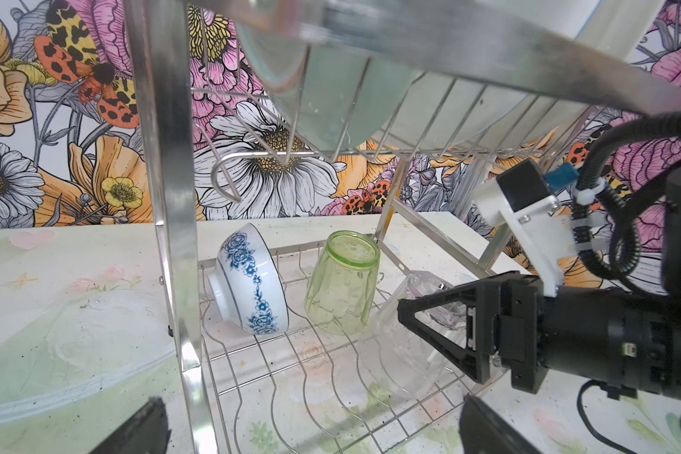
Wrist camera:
**Question:** Is the blue-and-white bowl seen at (245, 281) farther than 4 inches from the gripper's fingertips by straight-line distance? Reply YES or NO.
**Answer:** YES

**Question:** To get the dish rack seen at (418, 29) over to the blue-and-white bowl seen at (245, 281), would it have to go right or left in the image?
**Answer:** left

**Question:** Say whether the dish rack seen at (418, 29) appears up or down from the blue-and-white bowl seen at (245, 281) in the image.
**Answer:** up

**Question:** As seen in the frame, on which horizontal side of the fingertips is the green tumbler?
**Answer:** right

